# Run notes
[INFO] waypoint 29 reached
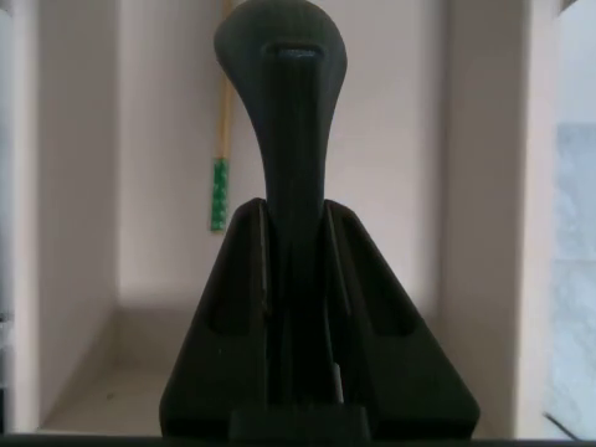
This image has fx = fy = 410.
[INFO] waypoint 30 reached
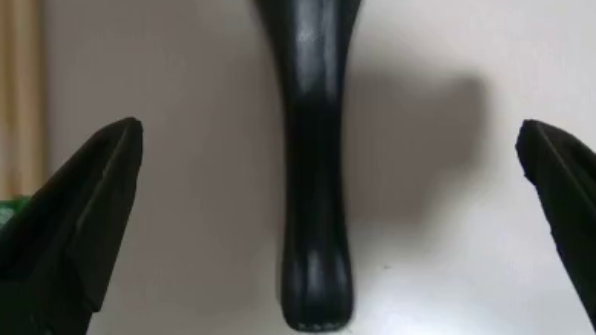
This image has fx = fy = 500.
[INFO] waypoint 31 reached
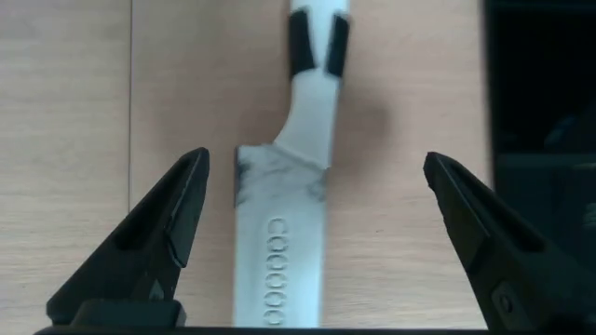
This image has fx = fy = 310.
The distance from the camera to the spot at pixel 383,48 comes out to 0.18 m.
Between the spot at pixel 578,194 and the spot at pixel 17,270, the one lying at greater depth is the spot at pixel 578,194.
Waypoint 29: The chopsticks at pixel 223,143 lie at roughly 0.40 m from the camera.
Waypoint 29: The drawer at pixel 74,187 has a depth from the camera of 0.31 m.
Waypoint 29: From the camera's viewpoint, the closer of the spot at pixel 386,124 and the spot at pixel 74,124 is the spot at pixel 74,124.
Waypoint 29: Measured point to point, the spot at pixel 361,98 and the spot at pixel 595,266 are 0.67 m apart.
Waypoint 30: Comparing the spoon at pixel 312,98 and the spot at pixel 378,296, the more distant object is the spot at pixel 378,296.
